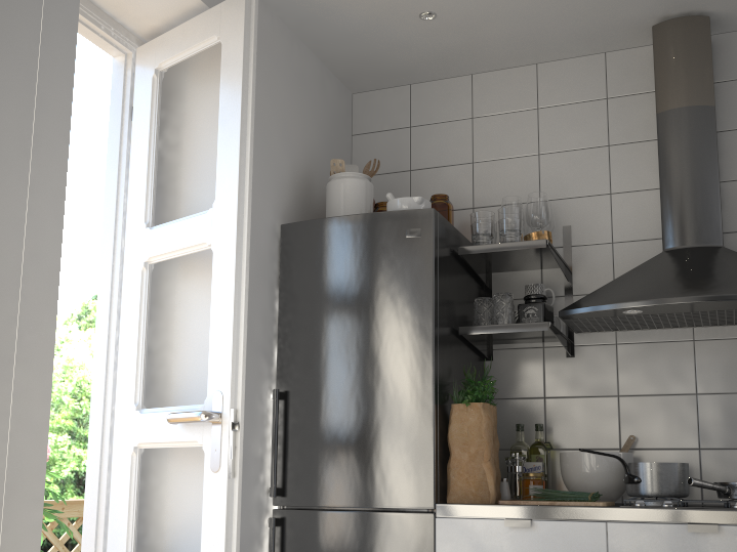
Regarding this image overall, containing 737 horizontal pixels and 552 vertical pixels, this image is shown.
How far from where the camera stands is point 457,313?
320cm

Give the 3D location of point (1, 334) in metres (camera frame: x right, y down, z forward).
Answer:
(-0.52, 0.08, 1.27)

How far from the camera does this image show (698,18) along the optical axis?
3.29 metres

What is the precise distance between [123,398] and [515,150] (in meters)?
1.84

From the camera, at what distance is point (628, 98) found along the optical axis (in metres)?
3.54

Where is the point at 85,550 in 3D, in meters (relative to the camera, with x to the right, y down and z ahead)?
(-0.86, 0.84, 2.71)

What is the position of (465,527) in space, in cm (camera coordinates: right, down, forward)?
(30, 77, 276)

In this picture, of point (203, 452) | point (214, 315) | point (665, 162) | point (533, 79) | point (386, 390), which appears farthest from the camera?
point (533, 79)

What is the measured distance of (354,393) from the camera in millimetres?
2964

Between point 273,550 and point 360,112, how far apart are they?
6.35 feet

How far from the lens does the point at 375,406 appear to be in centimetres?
293

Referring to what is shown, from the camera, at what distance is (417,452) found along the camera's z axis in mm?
2858

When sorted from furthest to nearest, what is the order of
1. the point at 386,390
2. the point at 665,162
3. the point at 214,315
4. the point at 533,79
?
1. the point at 533,79
2. the point at 665,162
3. the point at 386,390
4. the point at 214,315

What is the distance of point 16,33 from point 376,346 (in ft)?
5.93

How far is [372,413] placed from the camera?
293 cm

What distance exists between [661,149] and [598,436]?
1055 mm

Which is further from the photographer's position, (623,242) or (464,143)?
(464,143)

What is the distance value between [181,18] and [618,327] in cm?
184

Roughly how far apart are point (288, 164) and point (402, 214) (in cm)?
55

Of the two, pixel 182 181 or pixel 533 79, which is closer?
pixel 182 181

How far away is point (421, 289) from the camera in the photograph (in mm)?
2977

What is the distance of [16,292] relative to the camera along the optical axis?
1303 millimetres

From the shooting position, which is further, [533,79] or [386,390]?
[533,79]
